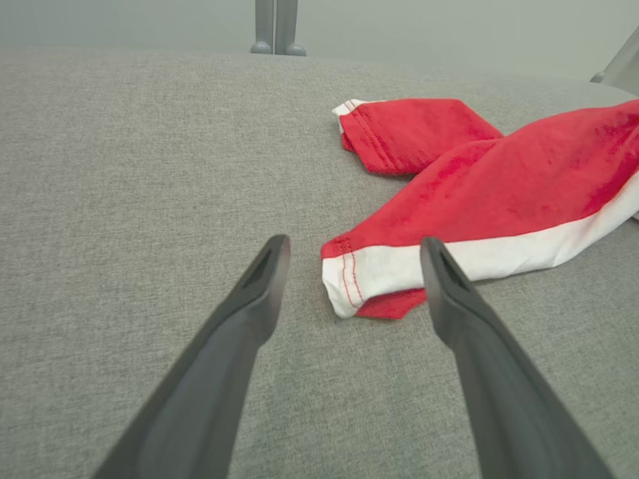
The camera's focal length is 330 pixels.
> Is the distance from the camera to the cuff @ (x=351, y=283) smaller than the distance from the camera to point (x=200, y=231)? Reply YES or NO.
YES
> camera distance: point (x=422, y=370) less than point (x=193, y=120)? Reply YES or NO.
YES
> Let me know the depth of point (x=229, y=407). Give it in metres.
0.07
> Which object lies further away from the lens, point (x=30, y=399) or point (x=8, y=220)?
point (x=8, y=220)
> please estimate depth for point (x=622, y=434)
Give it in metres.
0.16
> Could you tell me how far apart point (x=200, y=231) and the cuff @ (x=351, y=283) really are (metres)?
0.09
